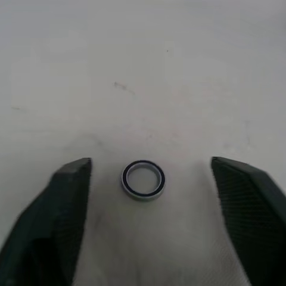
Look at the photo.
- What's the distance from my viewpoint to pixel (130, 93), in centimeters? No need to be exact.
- 14 cm
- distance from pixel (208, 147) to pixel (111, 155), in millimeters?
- 51 mm
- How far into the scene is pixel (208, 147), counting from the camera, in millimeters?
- 125 mm
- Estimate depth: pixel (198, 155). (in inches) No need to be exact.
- 5 in
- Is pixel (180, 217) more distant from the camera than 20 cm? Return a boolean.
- False
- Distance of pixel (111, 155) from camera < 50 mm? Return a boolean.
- False
